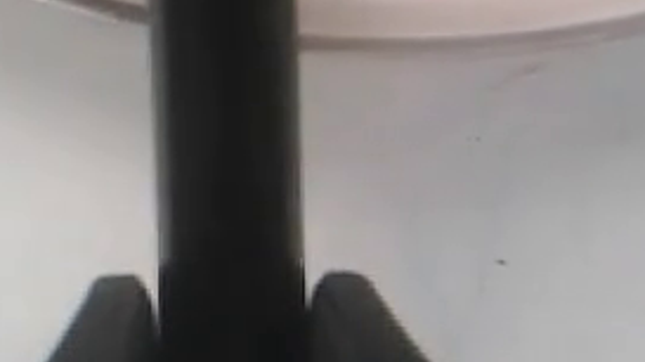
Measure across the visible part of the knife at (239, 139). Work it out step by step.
Physical size ~ 1.4 cm
Endpoints: (156, 142), (297, 138)
Size in pixels = sqrt((297 - 156)**2 + (142 - 138)**2) = 141 px
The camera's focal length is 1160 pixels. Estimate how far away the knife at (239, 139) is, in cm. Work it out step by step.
Distance = focal length * physical size / size in pixels = 1160 * 1.4 / 141 = 11.5 cm
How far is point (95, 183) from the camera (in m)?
0.175
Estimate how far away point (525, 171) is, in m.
0.176
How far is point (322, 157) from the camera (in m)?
0.174
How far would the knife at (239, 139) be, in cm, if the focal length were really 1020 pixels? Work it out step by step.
Distance = focal length * physical size / size in pixels = 1020 * 1.4 / 141 = 10.1 cm
